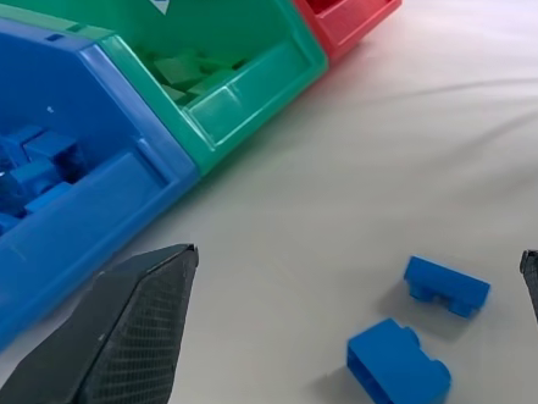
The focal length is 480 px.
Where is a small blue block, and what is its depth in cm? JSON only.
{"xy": [406, 383], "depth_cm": 15.2}
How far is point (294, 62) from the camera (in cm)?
27.1
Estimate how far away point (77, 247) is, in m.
0.170
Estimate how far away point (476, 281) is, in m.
0.182
